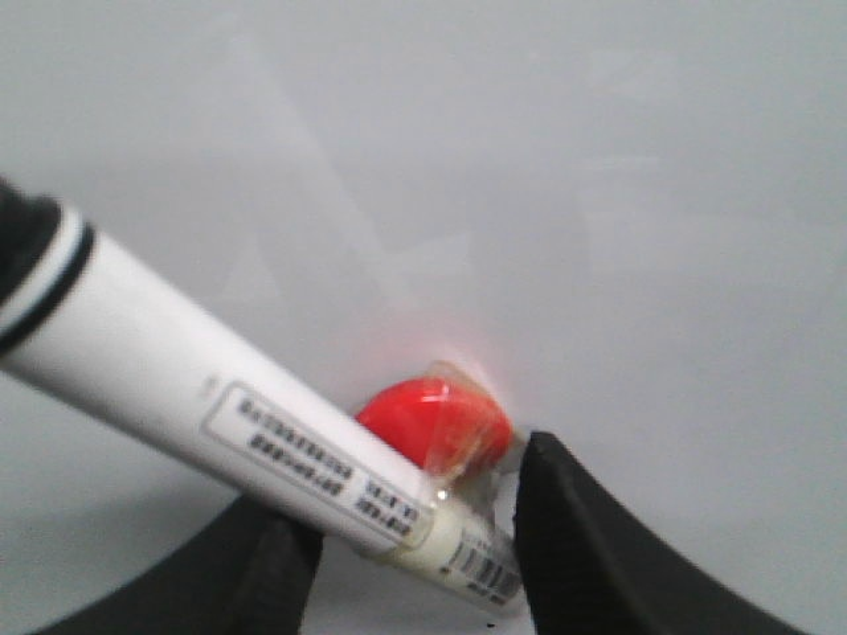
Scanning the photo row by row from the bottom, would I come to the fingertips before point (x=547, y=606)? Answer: No.
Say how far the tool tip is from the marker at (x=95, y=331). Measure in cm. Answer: 7.5 centimeters.
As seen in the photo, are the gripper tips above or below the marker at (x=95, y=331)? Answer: Below.
